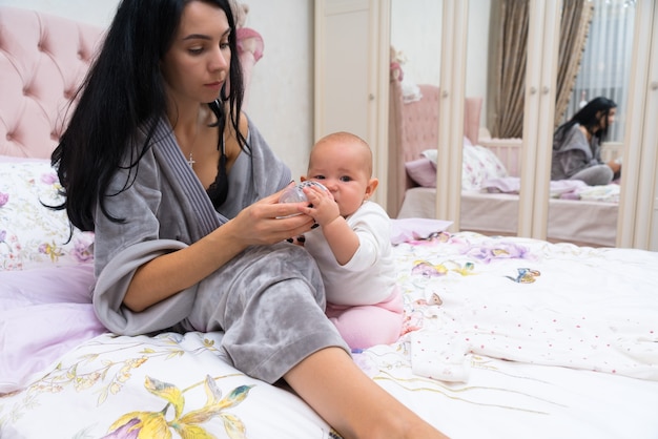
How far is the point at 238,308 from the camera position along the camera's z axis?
853 mm

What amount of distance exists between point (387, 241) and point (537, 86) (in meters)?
2.12

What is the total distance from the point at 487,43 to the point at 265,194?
2153mm

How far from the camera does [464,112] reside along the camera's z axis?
296 cm

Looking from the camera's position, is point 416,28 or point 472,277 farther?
point 416,28

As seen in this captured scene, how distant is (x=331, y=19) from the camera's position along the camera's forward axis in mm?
3277

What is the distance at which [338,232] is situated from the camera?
903 millimetres

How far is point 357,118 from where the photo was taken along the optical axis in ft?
10.8

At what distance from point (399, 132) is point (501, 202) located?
741 mm

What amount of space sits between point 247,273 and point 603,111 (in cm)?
247

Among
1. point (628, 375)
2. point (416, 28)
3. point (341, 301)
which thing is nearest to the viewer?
point (628, 375)

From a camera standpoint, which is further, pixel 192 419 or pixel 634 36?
pixel 634 36

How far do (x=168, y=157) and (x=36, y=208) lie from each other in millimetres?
533

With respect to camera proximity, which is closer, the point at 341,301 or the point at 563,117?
the point at 341,301

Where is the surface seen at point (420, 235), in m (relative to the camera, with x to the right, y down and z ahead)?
(0.35, 0.06, 1.92)

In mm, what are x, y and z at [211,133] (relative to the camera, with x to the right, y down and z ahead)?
(-274, -200, 1185)

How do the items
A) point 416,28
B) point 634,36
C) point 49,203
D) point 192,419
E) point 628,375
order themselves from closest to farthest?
point 192,419, point 628,375, point 49,203, point 634,36, point 416,28

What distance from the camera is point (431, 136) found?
10.0 feet

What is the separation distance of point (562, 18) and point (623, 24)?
0.95ft

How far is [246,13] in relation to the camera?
2715 millimetres

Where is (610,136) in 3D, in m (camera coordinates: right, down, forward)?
(1.47, -0.44, 2.66)

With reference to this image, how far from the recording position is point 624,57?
258cm

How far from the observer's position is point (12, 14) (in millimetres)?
1618
